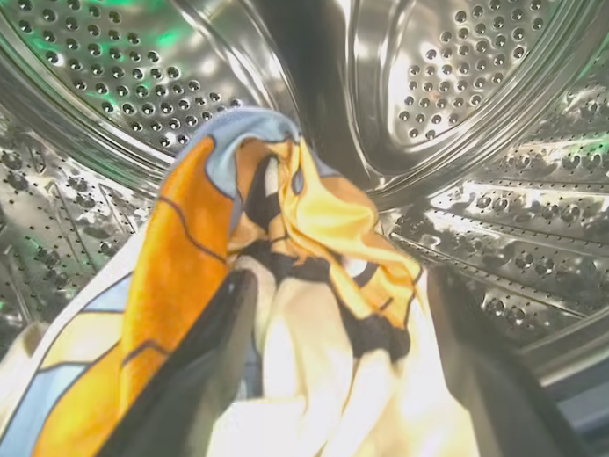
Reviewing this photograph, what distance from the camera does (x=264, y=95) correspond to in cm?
34.8

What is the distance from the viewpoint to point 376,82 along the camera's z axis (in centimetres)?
34.6

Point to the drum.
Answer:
(582,117)

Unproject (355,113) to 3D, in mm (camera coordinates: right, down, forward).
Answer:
(44, -99, 363)

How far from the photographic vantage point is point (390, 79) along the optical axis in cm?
34.3

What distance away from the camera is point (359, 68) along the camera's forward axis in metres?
0.34

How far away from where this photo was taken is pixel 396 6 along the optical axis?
310 millimetres

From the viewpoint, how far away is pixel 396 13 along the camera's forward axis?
1.024 feet

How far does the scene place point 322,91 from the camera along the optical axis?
354 millimetres

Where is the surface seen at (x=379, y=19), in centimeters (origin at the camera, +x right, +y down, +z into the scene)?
(5.7, -16.1, 31.8)

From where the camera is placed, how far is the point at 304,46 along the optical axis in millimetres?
332
